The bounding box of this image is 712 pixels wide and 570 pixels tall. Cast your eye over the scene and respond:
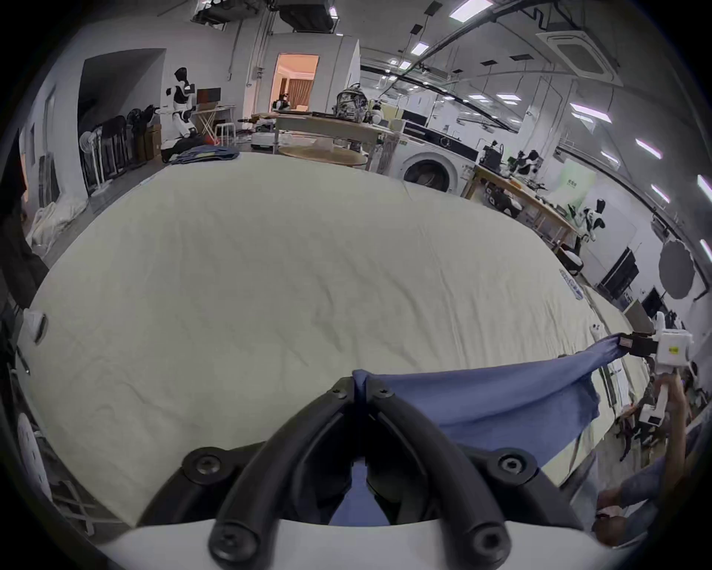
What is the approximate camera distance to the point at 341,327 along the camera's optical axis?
28.4cm

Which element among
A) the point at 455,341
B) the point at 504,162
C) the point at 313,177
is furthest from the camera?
the point at 504,162

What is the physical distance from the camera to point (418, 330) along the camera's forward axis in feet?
1.026

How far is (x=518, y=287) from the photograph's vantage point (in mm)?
488

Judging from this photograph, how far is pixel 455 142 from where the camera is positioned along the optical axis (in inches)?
44.01

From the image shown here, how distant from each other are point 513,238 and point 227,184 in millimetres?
1105

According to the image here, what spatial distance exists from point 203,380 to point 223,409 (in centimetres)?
4.1

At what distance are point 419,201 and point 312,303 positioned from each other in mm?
612

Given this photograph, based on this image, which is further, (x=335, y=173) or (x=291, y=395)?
(x=335, y=173)

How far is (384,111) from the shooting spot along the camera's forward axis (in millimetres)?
5704

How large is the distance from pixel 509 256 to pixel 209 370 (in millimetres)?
839

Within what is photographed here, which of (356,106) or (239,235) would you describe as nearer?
(239,235)

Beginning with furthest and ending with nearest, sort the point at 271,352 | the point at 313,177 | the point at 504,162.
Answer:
the point at 504,162 > the point at 313,177 > the point at 271,352

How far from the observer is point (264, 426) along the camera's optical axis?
0.176m

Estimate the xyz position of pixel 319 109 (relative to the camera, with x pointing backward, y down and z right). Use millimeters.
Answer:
(-4355, -4757, -992)

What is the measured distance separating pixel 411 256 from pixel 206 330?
39.8 centimetres

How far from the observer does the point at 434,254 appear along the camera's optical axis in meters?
0.475

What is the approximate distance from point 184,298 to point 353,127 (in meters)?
1.436

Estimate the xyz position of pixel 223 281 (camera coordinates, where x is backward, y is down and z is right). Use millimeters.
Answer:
(-280, -6, -202)

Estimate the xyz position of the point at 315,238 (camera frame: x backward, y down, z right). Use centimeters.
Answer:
(-40.3, -9.2, -8.1)

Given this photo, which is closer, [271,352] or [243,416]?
[243,416]

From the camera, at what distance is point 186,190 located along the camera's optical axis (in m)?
0.429

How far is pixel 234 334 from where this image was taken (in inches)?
9.18
